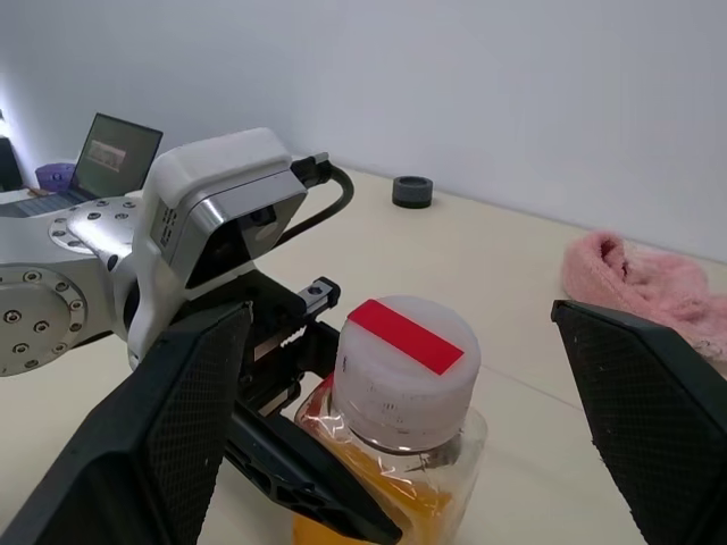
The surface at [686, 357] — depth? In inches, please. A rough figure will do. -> approx. 3 in
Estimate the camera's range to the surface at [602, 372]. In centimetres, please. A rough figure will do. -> approx. 8 cm
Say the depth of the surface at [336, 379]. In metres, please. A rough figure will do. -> approx. 0.13 m
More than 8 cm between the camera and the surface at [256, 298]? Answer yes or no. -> yes
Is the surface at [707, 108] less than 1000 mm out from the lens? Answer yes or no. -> yes
